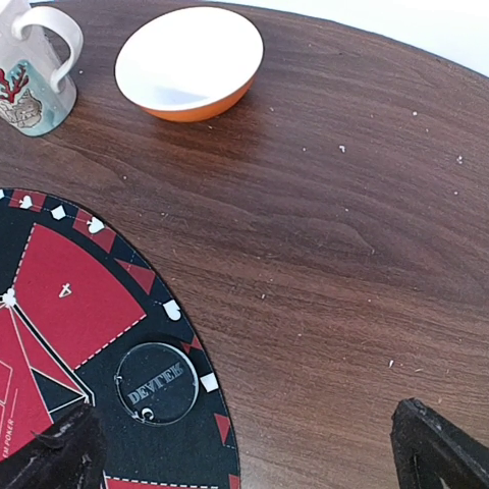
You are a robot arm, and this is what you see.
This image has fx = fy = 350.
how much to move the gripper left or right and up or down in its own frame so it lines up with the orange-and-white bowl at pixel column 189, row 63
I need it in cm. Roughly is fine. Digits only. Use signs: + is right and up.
-5, 12
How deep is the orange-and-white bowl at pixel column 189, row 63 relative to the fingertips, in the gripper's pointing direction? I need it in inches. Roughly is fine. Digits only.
10
